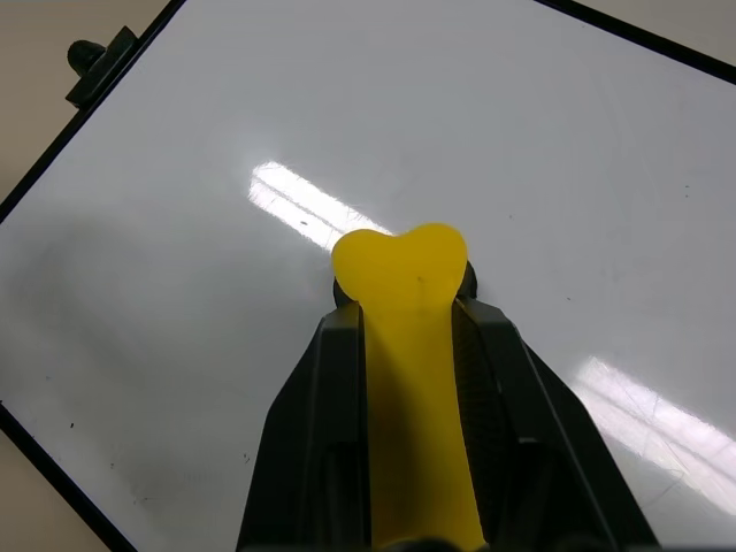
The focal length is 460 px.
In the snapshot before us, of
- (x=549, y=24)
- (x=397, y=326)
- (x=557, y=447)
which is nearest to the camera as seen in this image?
(x=557, y=447)

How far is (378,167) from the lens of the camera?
136 mm

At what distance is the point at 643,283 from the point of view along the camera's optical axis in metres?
0.119

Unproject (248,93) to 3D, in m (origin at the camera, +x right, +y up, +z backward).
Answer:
(-0.036, 0.058, -0.144)

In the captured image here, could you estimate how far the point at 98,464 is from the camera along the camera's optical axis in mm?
122

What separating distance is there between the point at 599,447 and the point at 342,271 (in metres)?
0.061

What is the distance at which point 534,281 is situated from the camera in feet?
0.400

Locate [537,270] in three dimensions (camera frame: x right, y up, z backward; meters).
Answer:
(0.047, 0.001, -0.122)

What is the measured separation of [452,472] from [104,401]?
3.90 inches

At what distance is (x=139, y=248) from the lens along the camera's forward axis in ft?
0.455

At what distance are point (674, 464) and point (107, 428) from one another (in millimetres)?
147

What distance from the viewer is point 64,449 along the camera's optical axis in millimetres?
124

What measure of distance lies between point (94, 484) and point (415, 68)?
15.2 cm

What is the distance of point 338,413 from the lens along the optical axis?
0.213ft

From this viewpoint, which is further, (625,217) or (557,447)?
(625,217)

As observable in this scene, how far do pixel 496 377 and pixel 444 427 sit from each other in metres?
0.030

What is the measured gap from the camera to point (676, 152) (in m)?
0.127

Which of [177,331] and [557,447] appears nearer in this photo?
[557,447]

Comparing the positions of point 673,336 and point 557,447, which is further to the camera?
point 673,336

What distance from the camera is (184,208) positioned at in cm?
13.9

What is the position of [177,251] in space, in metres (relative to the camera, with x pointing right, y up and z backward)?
(-0.056, 0.008, -0.137)

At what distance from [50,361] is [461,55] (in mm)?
155

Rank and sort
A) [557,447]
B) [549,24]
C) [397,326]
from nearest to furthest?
1. [557,447]
2. [397,326]
3. [549,24]
